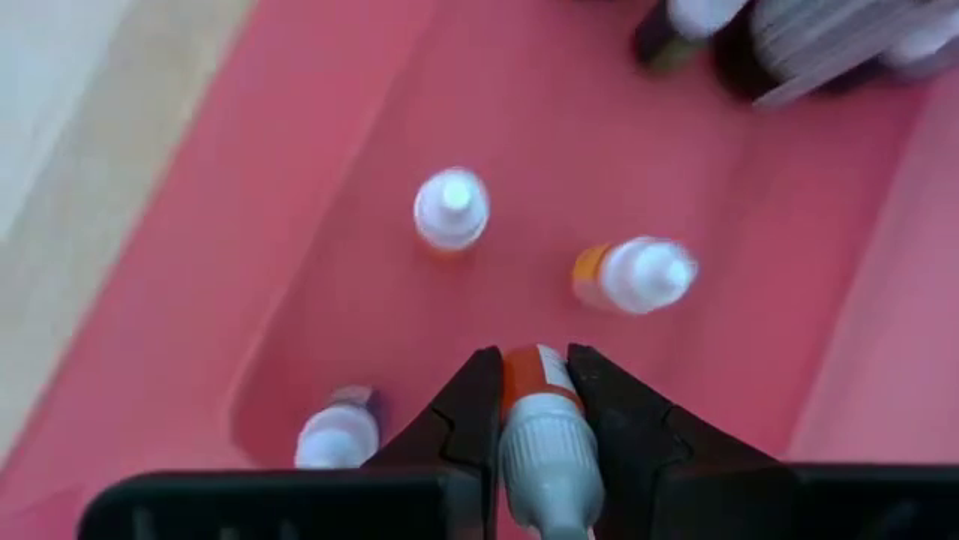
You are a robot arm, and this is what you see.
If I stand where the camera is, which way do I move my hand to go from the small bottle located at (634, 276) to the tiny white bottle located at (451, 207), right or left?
left
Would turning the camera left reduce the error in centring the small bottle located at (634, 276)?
no
